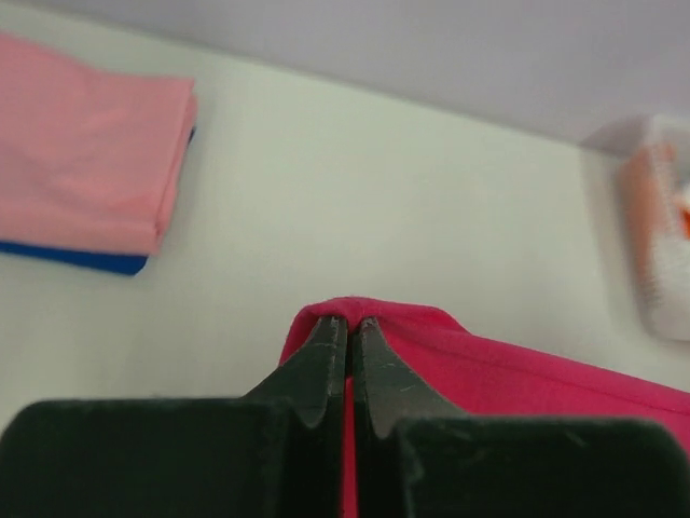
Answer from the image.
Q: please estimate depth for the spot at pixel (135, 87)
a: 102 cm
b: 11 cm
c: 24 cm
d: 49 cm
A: d
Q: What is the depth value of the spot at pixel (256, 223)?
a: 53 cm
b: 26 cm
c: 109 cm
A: a
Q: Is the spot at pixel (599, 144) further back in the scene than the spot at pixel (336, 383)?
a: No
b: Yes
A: b
